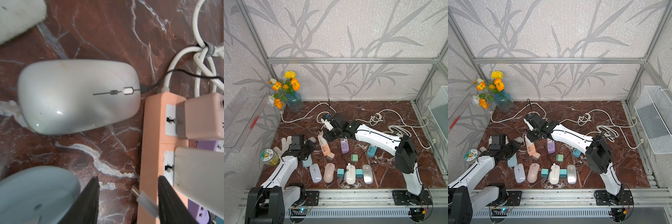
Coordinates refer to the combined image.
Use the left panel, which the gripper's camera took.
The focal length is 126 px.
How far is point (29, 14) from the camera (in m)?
0.096
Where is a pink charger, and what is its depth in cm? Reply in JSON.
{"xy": [204, 116], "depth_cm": 12.0}
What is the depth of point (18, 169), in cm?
10.2
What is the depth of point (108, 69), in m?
0.114
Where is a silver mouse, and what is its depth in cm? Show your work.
Position in the image: (75, 99)
Opposite edges: (18, 100), (140, 91)
Apparent span = √((140 − 18)² + (100 − 91)²) = 122 px
Physical span ≈ 10.3 cm
Distance = focal length × physical span / apparent span = 126 × 10.3 / 122 = 10.6 cm
